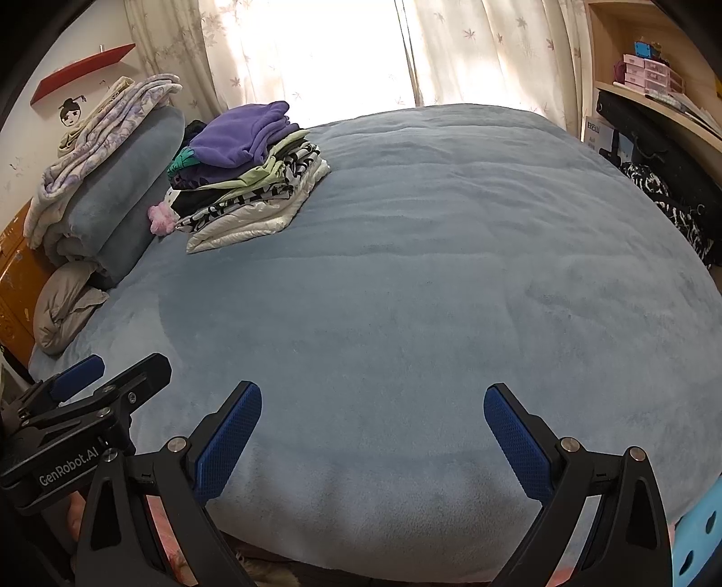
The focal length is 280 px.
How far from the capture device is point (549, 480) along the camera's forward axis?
52mm
